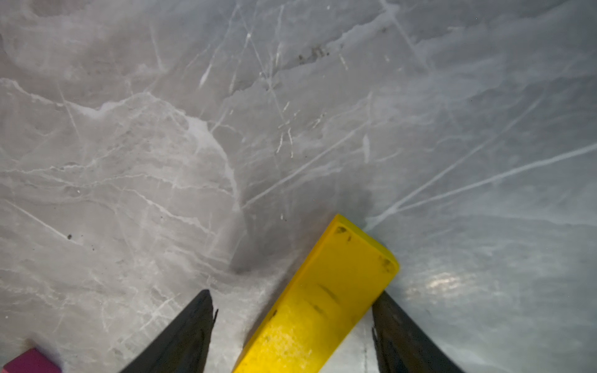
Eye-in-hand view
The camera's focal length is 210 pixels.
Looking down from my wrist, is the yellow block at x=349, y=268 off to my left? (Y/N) N.
